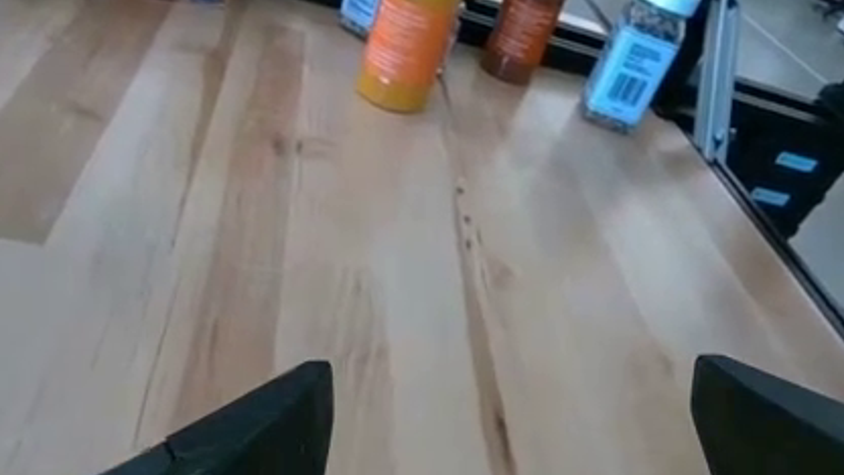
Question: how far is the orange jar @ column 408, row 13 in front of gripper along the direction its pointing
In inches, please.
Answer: Approx. 12.2 in.

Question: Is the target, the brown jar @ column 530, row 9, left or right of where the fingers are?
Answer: Right.

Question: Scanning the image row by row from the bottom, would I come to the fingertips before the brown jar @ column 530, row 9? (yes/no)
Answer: Yes.

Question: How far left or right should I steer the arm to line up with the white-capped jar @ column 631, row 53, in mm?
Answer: 120 mm to the right.

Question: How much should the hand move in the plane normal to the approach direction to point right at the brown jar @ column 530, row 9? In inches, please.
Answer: 2.0 in to the right, 2.9 in up.

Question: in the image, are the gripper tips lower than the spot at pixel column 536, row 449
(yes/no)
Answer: No.

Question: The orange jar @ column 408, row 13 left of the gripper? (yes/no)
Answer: Yes.

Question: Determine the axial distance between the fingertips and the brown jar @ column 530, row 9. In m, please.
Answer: Approx. 0.421 m.

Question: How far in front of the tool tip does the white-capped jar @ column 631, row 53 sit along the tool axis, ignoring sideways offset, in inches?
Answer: Approx. 15.6 in.

